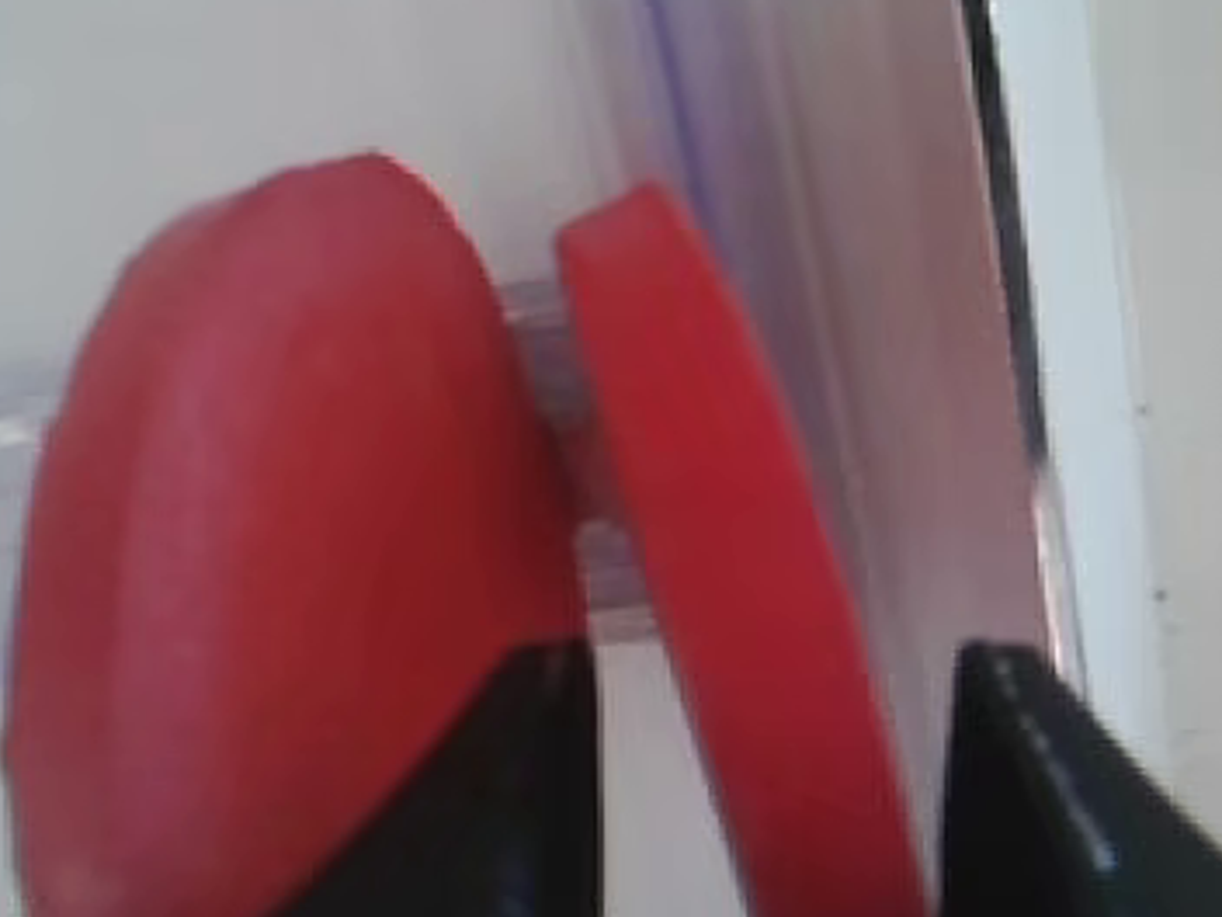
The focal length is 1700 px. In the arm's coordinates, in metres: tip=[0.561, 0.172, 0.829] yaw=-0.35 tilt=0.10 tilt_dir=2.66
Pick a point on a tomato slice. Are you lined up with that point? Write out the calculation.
Tomato slice: at (699, 439)
Spot straight below the gripper: (814, 439)
Gap right in the image ≈ -0.002 m
Gap up in the image ≈ 0.032 m
Image right, in the arm's axes = (cos(yaw), sin(yaw)) = (cos(-0.35), sin(-0.35)) = (0.939, -0.343)
Image up, in the arm's axes = (-sin(yaw), cos(yaw)) = (0.343, 0.939)
Move = gap right × image right + gap up × image up = -0.002 × (0.939, -0.343) + 0.032 × (0.343, 0.939) = (0.009, 0.031) m
New position = tip + move = (0.561, 0.172) + (0.009, 0.031) = (0.570, 0.203) m
Length of the move = √(0.009² + 0.031²) = 0.032 m
Lined up (within 0.02 m)? 0.032 ≥ 0.02, so no
